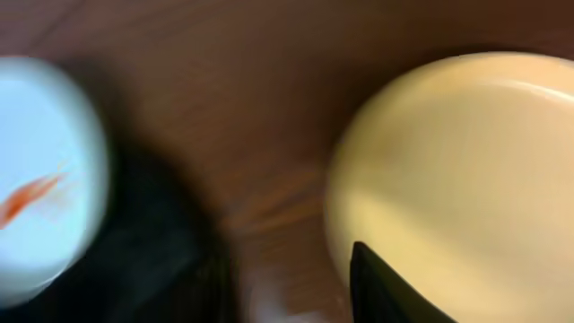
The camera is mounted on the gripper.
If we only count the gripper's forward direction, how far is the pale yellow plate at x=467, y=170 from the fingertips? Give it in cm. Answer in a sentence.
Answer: For the fingertips to be even with the pale yellow plate at x=467, y=170, the arm must advance 10.0 cm.
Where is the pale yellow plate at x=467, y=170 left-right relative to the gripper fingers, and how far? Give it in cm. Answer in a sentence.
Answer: Taken left-right from the claw, the pale yellow plate at x=467, y=170 is located 12.1 cm to the right.
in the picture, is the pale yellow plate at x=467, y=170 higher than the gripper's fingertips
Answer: Yes.
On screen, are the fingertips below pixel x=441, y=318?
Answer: No.
